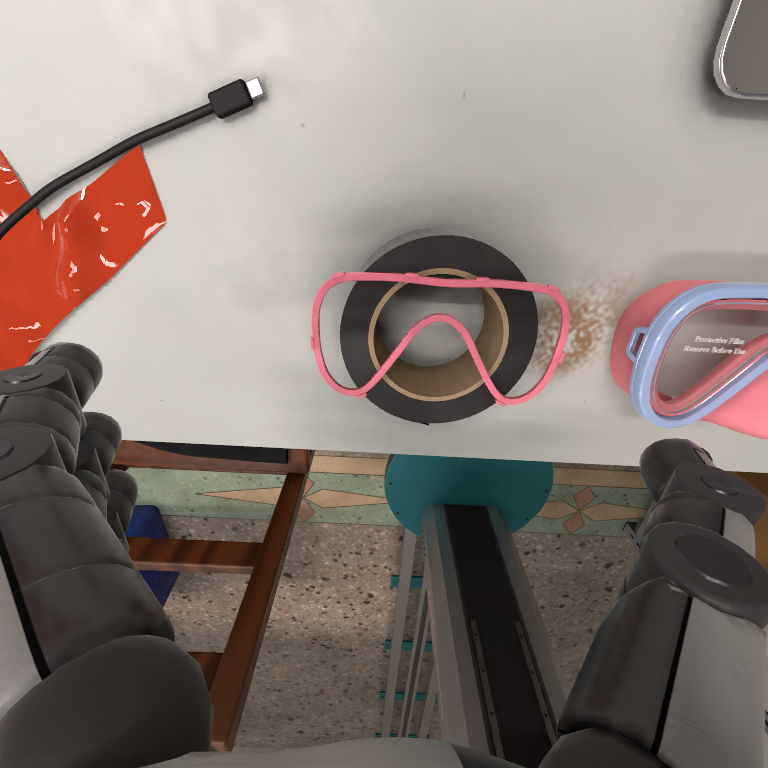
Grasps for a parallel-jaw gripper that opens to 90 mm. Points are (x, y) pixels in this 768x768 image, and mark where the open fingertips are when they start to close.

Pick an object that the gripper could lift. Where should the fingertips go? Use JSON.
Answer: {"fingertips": [[445, 340], [517, 253]]}

